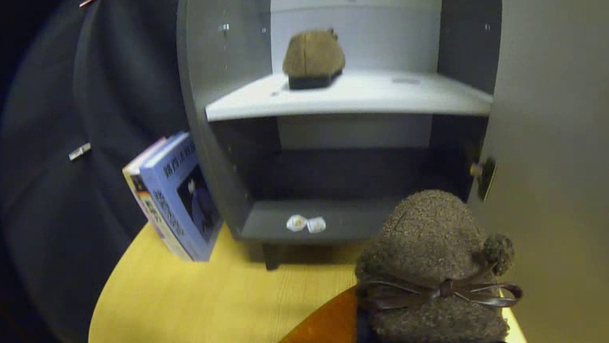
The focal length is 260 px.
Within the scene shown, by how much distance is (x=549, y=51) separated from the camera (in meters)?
0.113

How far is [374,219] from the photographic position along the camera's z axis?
1.128ft

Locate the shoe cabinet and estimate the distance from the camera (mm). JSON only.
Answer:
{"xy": [212, 34], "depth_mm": 265}

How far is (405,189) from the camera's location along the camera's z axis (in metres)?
0.397

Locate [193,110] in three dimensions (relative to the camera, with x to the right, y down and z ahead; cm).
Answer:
(-12.8, -7.6, 26.7)

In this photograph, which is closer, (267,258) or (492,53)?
(492,53)

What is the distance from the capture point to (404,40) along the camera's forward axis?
17.05 inches

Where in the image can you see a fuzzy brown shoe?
(435, 272)

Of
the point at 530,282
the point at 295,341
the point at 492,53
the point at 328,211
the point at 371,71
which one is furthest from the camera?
the point at 371,71

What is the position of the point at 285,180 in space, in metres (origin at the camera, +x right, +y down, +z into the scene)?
(-0.035, 0.018, 0.466)

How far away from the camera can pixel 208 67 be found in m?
0.277

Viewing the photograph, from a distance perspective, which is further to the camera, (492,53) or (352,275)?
(352,275)

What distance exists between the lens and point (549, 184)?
5.32 inches

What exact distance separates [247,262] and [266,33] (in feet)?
1.623

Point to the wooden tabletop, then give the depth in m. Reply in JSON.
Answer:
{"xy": [212, 304], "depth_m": 0.370}

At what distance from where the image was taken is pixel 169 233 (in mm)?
427

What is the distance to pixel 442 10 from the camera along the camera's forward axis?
1.191 feet

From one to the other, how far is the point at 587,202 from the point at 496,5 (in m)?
0.279

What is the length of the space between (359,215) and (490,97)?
0.253 m

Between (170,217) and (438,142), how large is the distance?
1.718ft
